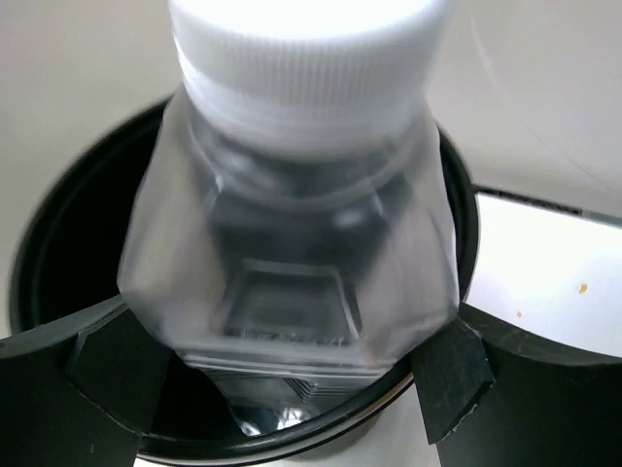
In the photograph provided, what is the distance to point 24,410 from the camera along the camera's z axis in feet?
0.223

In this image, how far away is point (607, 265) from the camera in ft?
1.413

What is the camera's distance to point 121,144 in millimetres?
243

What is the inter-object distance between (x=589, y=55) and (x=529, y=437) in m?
0.454

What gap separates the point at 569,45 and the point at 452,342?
42.6 cm

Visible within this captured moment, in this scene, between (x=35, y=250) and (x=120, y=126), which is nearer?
(x=35, y=250)

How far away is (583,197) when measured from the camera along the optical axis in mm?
504

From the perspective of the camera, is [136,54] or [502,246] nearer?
[136,54]

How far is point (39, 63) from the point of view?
38.4cm

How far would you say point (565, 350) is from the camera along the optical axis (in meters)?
0.073

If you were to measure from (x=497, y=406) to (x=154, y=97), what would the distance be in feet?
1.564

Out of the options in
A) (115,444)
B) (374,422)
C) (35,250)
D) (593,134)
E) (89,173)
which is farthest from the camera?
(593,134)

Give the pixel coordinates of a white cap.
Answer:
[309,83]

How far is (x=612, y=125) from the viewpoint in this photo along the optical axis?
1.376ft

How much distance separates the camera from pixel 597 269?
43.0cm

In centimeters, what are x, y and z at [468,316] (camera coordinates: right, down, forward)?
(4.1, 2.0, 9.5)

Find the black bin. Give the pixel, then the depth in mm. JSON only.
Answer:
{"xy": [53, 219], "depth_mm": 210}

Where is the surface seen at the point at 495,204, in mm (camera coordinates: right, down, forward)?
(254, -43, 503)

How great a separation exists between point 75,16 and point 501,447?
0.497m
